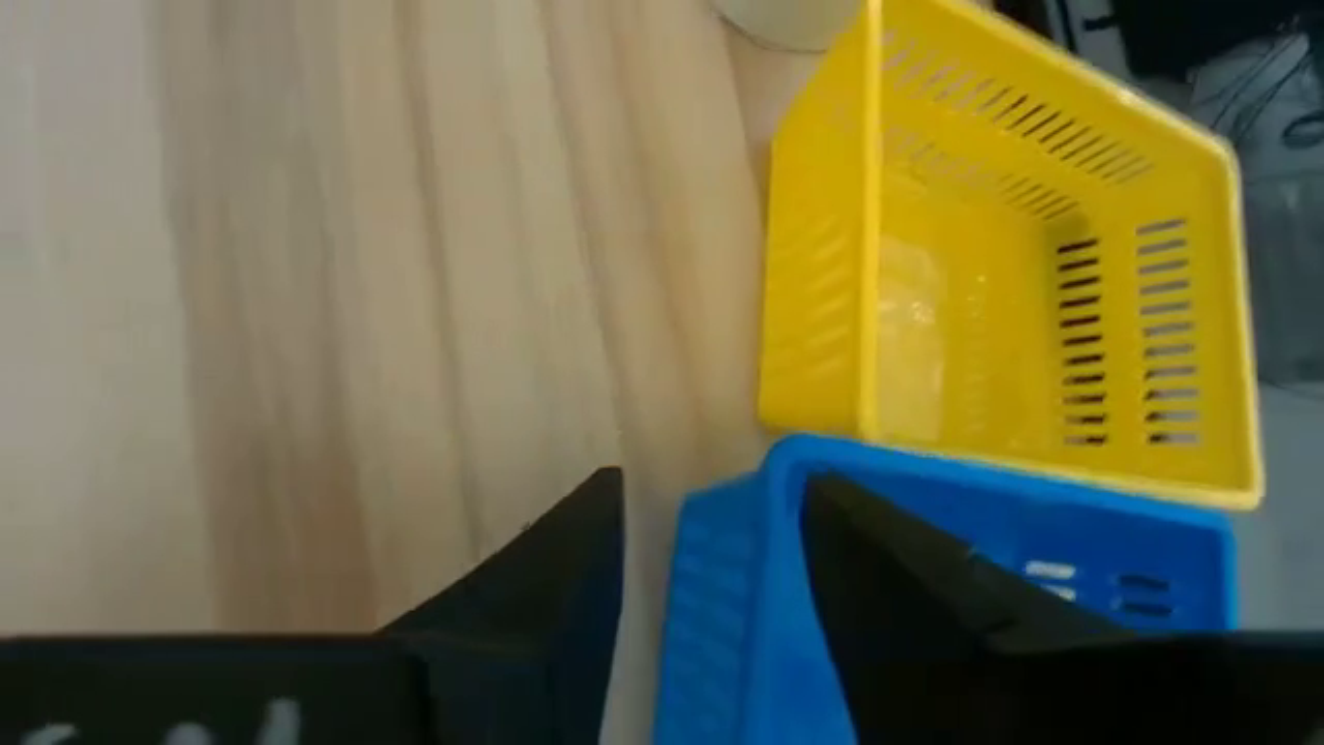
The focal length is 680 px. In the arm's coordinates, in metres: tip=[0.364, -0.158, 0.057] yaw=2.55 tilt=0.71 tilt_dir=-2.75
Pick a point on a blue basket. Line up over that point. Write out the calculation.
Blue basket: pixel (729, 601)
Going straight down, the gripper lands at: (595, 500)
Offset right in the picture ≈ 0.013 m
Offset up in the picture ≈ -0.020 m
Picture right, in the arm's axes = (cos(yaw), sin(yaw)) = (cos(2.55), sin(2.55)) = (-0.830, 0.558)
Picture up, in the arm's axes = (-sin(yaw), cos(yaw)) = (-0.558, -0.830)
Move = offset right × picture right + offset up × picture up = 0.013 × (-0.830, 0.558) + (-0.020) × (-0.558, -0.830) = (0.000, 0.024) m
New position = tip + move = (0.364, -0.158) + (0.000, 0.024) = (0.364, -0.134) m
Distance to move = √(0.000² + 0.024²) = 0.024 m
Lined up already (within 0.02 m)? 0.024 ≥ 0.02, so no
